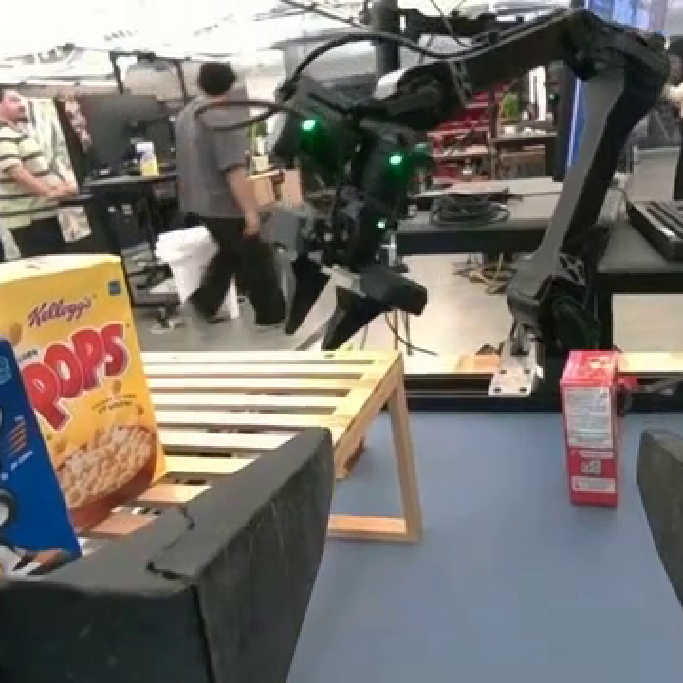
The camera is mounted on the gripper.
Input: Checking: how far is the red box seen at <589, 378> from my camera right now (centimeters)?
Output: about 50.0 centimeters
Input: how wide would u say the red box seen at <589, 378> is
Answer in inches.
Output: about 1.8 inches
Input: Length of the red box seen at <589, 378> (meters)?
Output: about 0.132 meters
